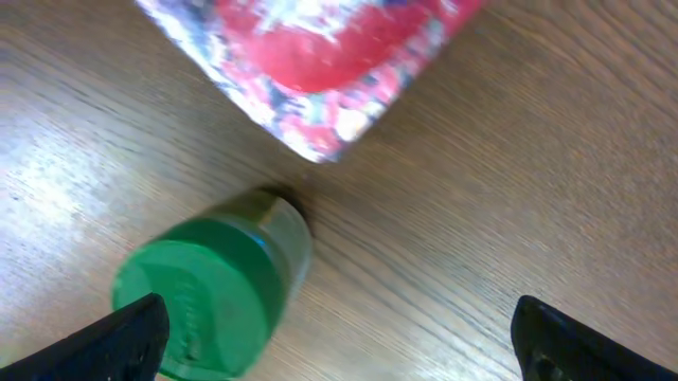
Question: Need depth of the spot at (42,228) from the camera. Measure in cm. Format: JSON
Answer: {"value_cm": 24.0}

Question: What's the length of the vector from the spot at (248,324) to the spot at (617,261) in cm? Format: JSON
Answer: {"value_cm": 19.7}

Question: Depth of the spot at (538,83) from the viewer in cm? Format: JSON
Answer: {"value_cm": 17.4}

Question: In the actual world, the spot at (580,331) is how far from the spot at (545,307) in cm? Format: JSON
Answer: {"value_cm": 1.1}

